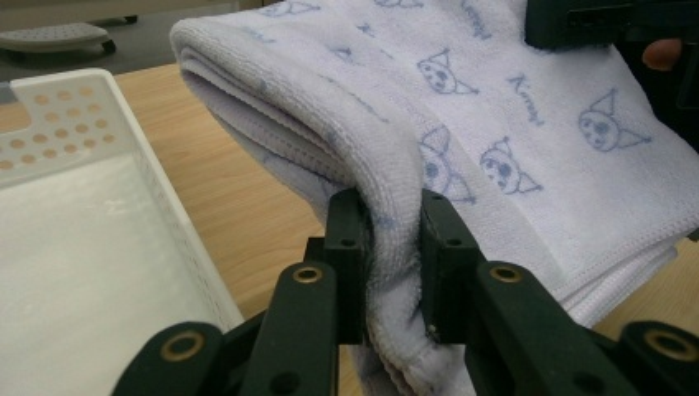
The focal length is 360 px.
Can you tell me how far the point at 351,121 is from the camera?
9.6 centimetres

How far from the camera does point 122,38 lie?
65.80 inches

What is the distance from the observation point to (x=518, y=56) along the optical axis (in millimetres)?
180

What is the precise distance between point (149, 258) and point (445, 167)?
0.782 ft

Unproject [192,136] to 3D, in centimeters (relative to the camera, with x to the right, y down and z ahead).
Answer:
(-16.5, -6.5, 37.3)

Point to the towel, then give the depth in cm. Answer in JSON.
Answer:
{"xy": [530, 124], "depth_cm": 16.7}

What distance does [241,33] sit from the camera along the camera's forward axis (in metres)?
0.122

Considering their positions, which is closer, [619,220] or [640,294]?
[619,220]

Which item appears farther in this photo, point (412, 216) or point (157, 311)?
point (157, 311)

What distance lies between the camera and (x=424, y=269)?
9.1cm

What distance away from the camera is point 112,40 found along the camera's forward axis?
1.651 meters

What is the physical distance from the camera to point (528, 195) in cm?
15.1

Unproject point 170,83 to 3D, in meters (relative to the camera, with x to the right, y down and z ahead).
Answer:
(-0.222, -0.142, 0.440)

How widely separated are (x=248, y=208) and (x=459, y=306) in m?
0.257

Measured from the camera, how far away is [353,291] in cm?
7.9

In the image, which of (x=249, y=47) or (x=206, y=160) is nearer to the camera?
(x=249, y=47)

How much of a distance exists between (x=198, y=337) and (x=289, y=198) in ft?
0.880

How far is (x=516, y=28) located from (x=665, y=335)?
0.539 ft
